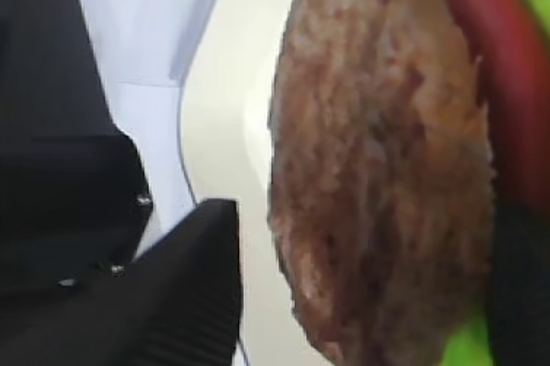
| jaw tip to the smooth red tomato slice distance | 4 cm |
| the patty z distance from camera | 13 cm |
